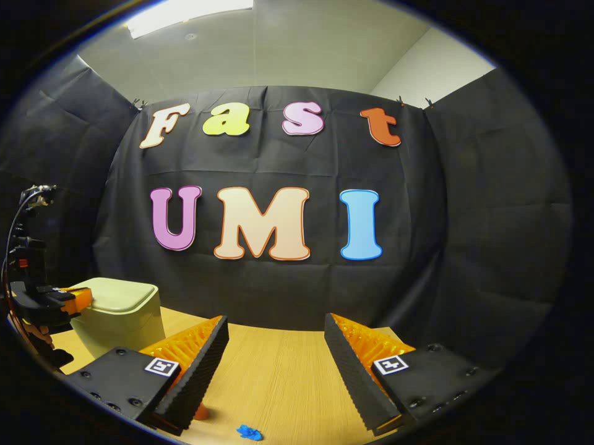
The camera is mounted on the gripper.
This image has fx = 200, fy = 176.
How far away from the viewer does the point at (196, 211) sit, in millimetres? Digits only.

720

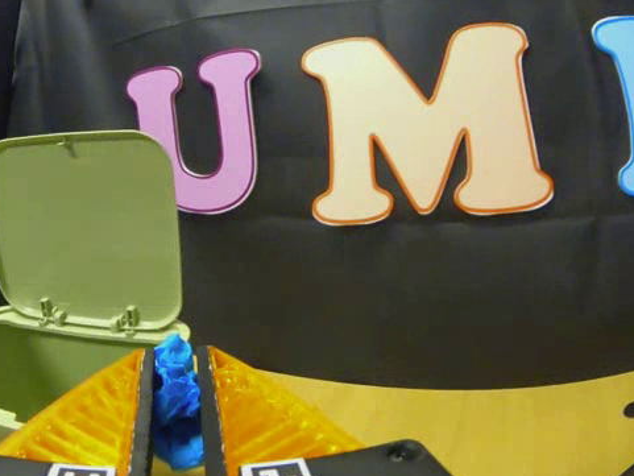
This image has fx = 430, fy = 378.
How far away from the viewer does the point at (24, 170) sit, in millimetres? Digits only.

300

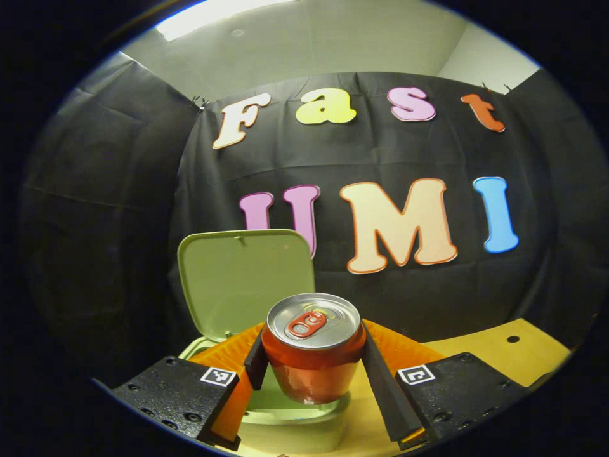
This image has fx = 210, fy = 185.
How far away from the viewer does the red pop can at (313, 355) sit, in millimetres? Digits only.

91

